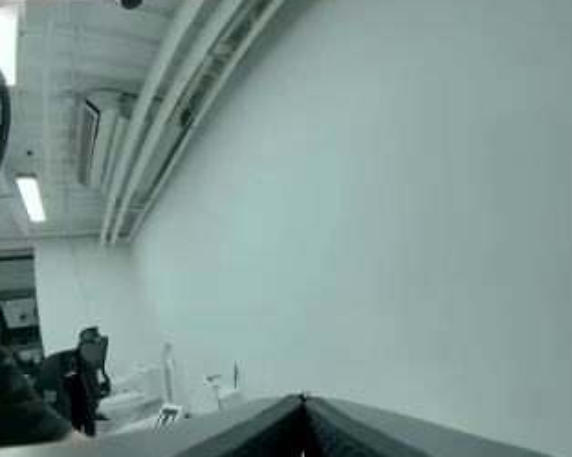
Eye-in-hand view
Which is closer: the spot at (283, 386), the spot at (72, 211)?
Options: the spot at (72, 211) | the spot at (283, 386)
the spot at (283, 386)
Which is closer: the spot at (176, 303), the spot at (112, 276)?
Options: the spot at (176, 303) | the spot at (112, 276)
the spot at (176, 303)
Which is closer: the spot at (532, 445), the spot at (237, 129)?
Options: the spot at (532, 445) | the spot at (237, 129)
the spot at (532, 445)
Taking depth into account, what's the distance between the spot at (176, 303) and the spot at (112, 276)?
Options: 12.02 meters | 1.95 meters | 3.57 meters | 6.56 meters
1.95 meters
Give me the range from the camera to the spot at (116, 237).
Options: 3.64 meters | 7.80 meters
3.64 meters
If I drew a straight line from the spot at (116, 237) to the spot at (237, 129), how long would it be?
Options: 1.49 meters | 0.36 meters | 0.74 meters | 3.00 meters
3.00 meters
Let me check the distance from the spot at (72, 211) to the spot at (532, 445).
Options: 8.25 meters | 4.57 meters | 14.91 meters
4.57 meters
